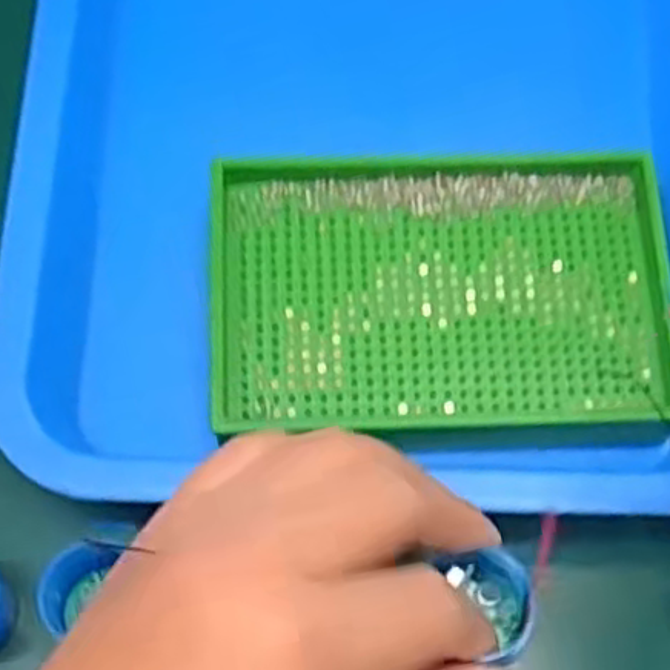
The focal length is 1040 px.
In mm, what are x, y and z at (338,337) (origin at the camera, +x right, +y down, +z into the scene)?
(1, 1, 314)

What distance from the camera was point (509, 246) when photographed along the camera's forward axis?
0.329 m

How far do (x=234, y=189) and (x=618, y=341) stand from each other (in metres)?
0.128

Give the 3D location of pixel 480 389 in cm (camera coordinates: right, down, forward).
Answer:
(4.3, 1.7, 30.7)

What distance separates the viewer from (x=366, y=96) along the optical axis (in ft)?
1.332

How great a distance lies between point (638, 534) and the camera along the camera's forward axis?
30.9 centimetres

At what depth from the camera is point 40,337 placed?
12.16 inches

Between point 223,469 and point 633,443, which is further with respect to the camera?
point 633,443

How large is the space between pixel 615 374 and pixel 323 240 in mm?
98

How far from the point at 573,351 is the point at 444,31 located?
0.154 meters

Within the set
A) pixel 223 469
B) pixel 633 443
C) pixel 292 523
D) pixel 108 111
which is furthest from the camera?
pixel 108 111

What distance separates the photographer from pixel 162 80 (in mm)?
384

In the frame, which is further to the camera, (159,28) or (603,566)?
(159,28)

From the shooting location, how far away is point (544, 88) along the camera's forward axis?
398mm

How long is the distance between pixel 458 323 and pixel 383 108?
0.397 ft

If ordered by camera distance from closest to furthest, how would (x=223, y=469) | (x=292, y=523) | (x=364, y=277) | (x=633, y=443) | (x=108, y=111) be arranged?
(x=292, y=523), (x=223, y=469), (x=633, y=443), (x=364, y=277), (x=108, y=111)

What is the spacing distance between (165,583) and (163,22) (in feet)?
0.780

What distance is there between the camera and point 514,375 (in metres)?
0.310

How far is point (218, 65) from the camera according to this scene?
0.394 meters

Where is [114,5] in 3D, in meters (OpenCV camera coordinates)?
(-0.074, -0.110, 0.376)

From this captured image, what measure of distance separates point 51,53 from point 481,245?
0.489 ft

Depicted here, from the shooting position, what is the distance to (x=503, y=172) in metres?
0.339

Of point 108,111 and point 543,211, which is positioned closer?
point 543,211
